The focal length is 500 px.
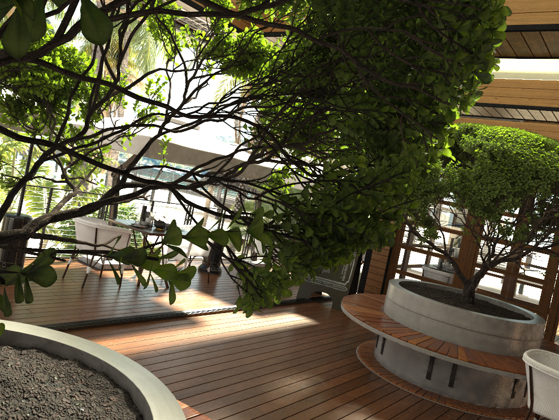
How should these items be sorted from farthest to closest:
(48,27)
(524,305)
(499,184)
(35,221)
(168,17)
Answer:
(524,305), (499,184), (48,27), (168,17), (35,221)

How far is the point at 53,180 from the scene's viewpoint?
202cm

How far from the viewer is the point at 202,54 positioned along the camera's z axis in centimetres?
212

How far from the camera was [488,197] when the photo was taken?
4.08m

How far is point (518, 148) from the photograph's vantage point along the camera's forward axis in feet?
14.0

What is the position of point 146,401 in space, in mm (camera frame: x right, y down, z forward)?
(-448, 640, 1696)

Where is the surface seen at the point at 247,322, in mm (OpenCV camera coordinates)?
(-373, 1319, 5925)

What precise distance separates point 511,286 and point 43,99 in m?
7.44

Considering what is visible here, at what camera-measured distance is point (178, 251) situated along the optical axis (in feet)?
1.55

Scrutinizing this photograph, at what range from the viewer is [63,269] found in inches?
259

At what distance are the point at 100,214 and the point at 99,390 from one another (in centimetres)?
611

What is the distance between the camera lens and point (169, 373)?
4.02m

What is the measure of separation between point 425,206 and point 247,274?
372 centimetres

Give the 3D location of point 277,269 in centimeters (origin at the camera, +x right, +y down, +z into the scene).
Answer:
(0, 13, 111)

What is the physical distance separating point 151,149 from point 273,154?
385cm

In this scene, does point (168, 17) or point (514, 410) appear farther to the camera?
point (514, 410)

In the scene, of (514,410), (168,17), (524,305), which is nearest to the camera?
(168,17)

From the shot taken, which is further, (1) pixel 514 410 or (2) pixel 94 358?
(1) pixel 514 410

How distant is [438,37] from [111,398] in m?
1.54

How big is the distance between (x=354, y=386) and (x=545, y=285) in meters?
4.45

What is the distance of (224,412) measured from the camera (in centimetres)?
357

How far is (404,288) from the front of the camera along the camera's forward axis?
564cm

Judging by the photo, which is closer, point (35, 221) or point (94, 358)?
point (35, 221)
